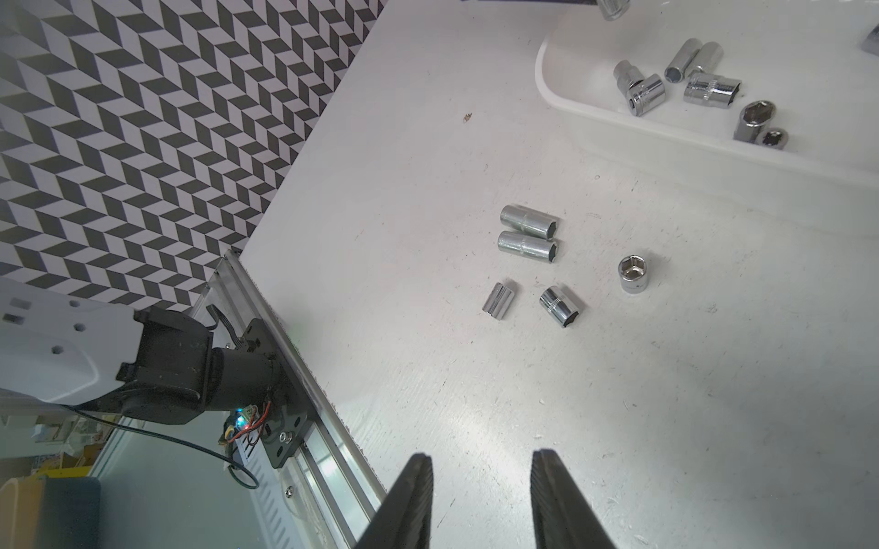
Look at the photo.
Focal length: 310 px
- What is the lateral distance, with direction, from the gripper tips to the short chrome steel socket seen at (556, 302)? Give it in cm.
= right 6.6
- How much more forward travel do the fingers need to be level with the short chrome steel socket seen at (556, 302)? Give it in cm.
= 12.5
